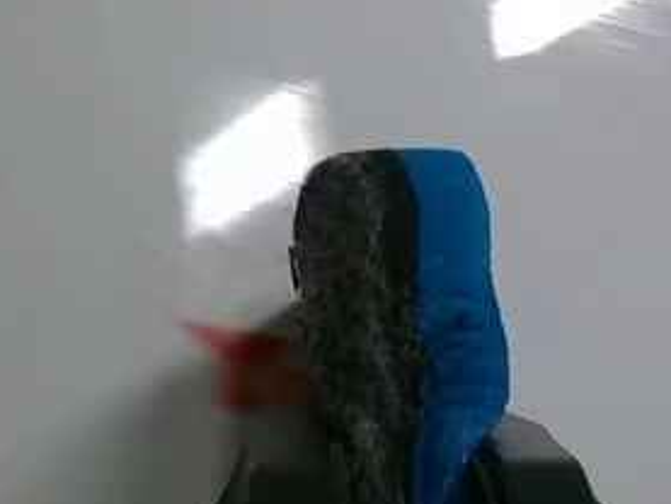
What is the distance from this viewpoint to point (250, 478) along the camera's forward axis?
7.6cm

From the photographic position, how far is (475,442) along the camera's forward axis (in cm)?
7.7

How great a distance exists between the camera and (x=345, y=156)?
106mm

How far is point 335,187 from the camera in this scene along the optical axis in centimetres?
10.3

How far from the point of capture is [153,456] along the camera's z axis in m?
0.110

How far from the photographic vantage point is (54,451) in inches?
4.19

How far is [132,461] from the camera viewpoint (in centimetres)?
10.9

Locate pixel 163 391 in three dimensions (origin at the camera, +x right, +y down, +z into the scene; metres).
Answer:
(-0.021, 0.017, 0.113)

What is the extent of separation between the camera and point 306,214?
106 mm

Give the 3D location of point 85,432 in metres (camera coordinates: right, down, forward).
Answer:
(-0.029, 0.021, 0.108)

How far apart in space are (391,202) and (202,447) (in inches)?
1.52

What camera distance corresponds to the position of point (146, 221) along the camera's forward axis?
0.121 meters

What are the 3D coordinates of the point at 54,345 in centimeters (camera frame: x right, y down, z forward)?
(-3.3, 1.1, 11.1)
